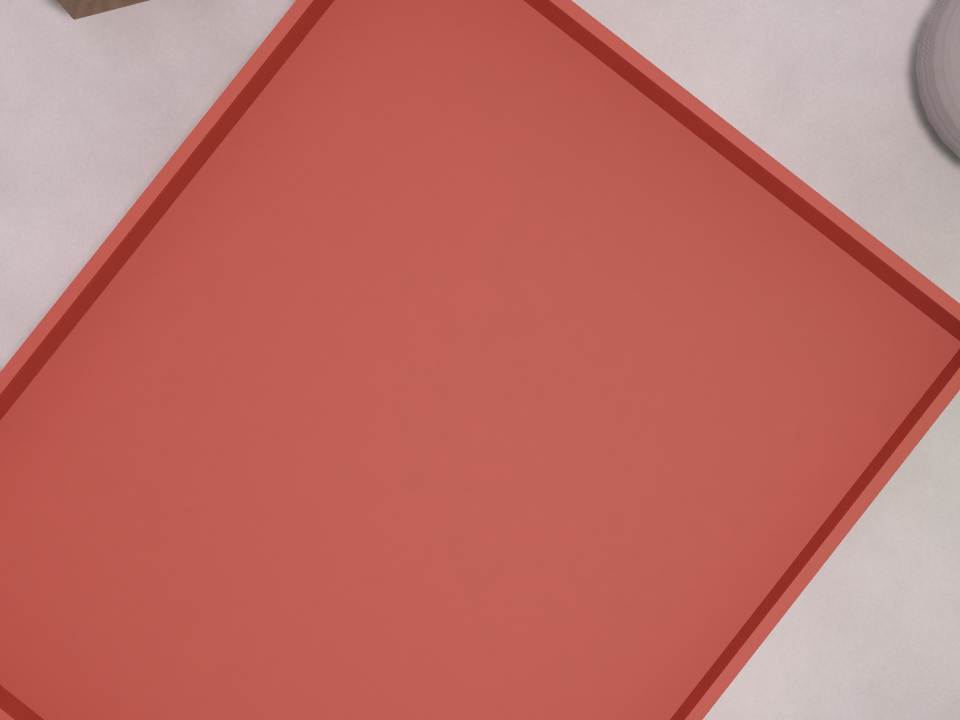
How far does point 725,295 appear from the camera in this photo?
27.14 inches

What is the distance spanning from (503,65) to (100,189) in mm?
107

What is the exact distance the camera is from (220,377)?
2.259 ft

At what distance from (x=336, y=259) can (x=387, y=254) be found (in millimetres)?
13

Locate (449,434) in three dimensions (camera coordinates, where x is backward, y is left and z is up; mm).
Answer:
(-688, 8, -19)

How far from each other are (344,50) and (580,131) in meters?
0.063

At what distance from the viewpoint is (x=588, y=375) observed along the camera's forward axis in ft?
2.259

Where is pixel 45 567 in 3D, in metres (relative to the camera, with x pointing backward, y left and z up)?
(-0.686, 0.109, -0.052)

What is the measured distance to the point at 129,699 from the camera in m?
0.685

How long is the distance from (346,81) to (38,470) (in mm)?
125

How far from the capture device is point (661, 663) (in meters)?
0.685

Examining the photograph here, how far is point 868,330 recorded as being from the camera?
0.689m

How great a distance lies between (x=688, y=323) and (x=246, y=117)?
0.123 metres

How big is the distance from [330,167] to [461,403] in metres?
0.068

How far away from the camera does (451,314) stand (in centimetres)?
68.9

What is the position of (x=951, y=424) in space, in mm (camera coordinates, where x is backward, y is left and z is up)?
(-691, -119, -16)

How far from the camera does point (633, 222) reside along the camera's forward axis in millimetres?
690

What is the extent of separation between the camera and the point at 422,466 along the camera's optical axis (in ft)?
2.255
